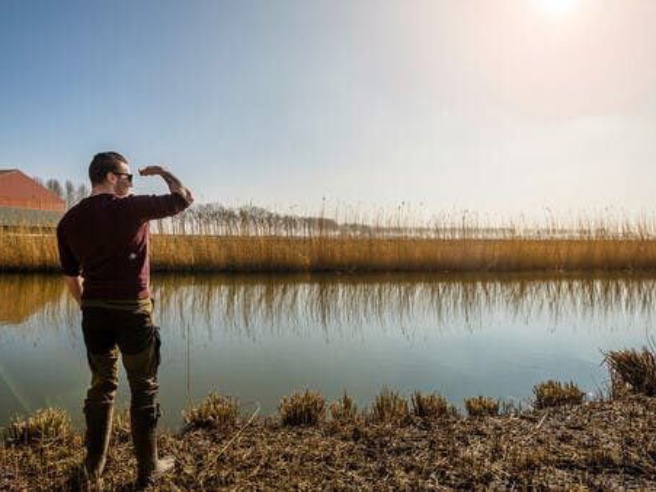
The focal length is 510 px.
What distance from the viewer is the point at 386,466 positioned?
7.70 feet

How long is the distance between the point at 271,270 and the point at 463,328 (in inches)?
285

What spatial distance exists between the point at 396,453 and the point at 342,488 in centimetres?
46

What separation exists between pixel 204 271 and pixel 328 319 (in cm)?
666

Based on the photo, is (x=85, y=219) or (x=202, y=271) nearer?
(x=85, y=219)

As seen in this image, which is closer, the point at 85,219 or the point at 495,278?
the point at 85,219

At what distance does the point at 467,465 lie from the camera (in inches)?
92.0

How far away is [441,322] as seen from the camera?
272 inches

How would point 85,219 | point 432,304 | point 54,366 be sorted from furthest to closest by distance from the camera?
point 432,304, point 54,366, point 85,219

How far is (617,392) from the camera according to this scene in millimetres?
3595

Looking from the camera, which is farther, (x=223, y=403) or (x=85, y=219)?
(x=223, y=403)

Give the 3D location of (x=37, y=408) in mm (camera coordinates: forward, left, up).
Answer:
(3390, 1940, -1082)

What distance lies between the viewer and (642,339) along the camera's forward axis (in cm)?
604

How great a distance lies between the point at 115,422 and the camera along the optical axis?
2.82 m

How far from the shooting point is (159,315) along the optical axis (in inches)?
276

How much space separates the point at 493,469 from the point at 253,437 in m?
1.20

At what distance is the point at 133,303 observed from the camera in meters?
2.05

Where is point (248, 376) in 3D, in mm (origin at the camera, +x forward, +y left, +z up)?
(4264, 667, -1083)

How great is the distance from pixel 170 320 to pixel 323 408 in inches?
160

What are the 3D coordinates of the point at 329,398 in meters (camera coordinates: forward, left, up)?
(3.71, -0.01, -1.10)

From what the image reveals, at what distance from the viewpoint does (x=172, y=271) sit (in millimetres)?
12786

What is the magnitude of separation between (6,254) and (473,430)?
12.2 meters

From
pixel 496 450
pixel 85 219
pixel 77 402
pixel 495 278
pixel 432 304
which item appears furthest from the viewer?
pixel 495 278
